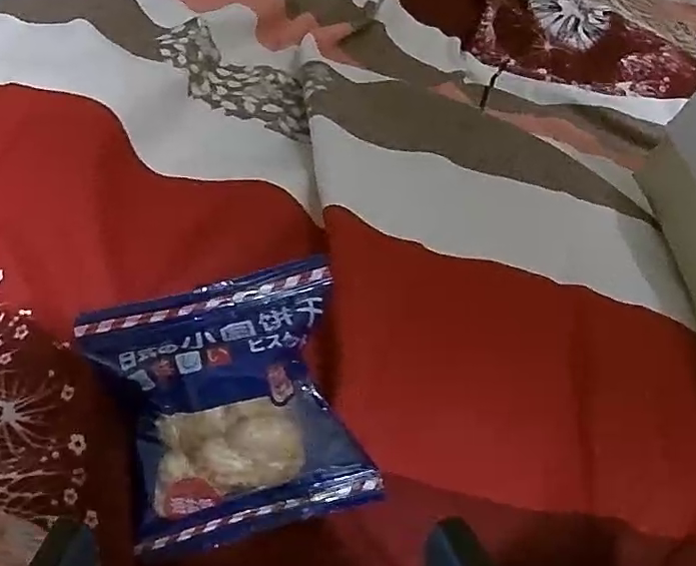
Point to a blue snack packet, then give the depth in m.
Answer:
(230,410), 0.181 m

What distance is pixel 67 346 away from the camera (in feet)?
0.626

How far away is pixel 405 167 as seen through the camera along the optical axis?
0.290 metres

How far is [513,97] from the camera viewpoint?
0.431 meters

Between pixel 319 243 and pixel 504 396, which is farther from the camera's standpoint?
pixel 319 243

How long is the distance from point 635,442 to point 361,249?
13.4 centimetres

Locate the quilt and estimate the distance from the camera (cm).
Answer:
(33,195), 22.0 cm

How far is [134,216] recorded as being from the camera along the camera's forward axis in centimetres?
23.3

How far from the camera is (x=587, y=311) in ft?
0.841

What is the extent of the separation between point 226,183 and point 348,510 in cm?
14.7

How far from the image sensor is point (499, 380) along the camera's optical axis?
22.3 centimetres

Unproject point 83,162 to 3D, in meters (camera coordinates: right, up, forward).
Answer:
(-0.105, 0.051, 0.230)

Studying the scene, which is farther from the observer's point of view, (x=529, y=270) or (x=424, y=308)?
(x=529, y=270)

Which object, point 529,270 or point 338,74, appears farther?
point 338,74

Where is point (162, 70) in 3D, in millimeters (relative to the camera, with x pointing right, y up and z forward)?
(-90, 111, 291)

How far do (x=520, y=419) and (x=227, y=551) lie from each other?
0.113m

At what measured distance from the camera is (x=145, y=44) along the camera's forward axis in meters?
0.303

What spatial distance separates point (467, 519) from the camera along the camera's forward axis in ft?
0.627

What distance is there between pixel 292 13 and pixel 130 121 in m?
0.194
